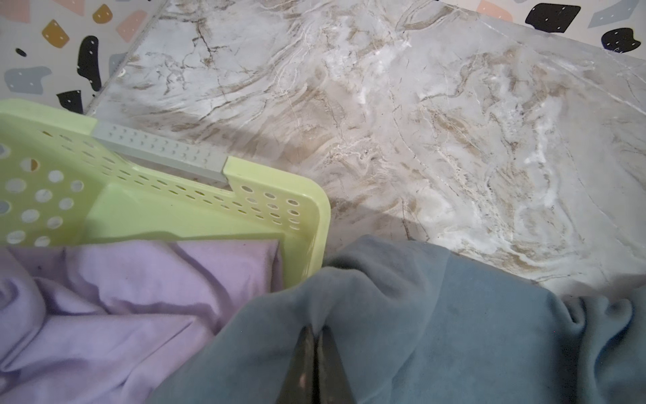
Prompt: With depth held fixed, what translation aligns the gripper with the basket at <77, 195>?
A. right: 195 millimetres, up: 16 millimetres
B. left: 195 millimetres, up: 16 millimetres
Response: B

Prompt: distance from camera to the basket?
A. 185 millimetres
B. 307 millimetres
C. 111 millimetres
D. 67 millimetres
Response: A

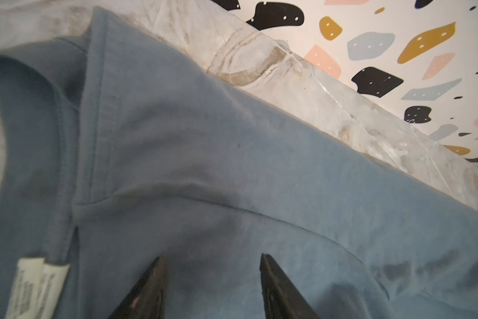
Prompt: With depth held fixed, what translation aligns the gripper with the cloth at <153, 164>?
A. right: 33 millimetres, down: 39 millimetres
B. left: 33 millimetres, up: 39 millimetres
C. left: 33 millimetres, down: 39 millimetres
D. right: 33 millimetres, up: 39 millimetres
Response: B

Prompt: distance from camera to the cloth?
A. 105 millimetres
B. 220 millimetres
C. 963 millimetres
D. 460 millimetres
Response: A

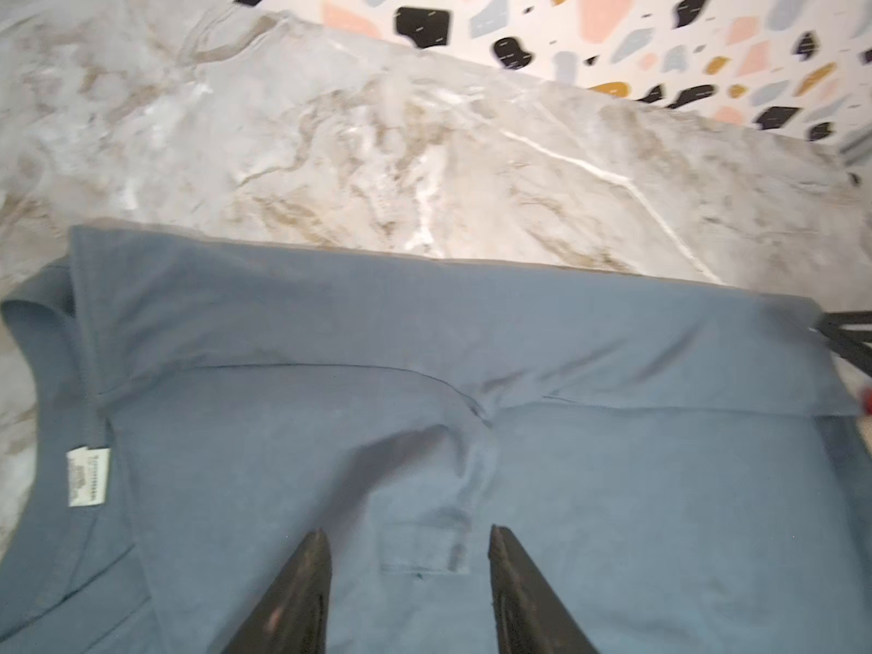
Prompt: distance from camera to the cloth at <399, 403>?
A. 136 millimetres
B. 248 millimetres
C. 75 millimetres
Response: B

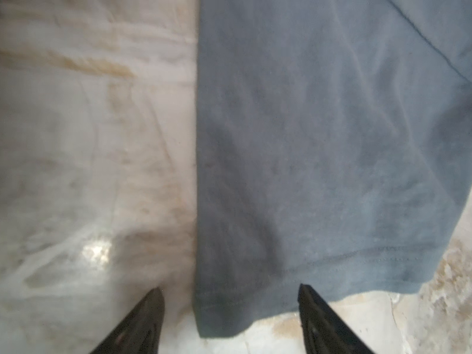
Prompt: distance from camera to the cloth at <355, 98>?
A. 234 millimetres
B. 495 millimetres
C. 1045 millimetres
D. 111 millimetres
Response: D

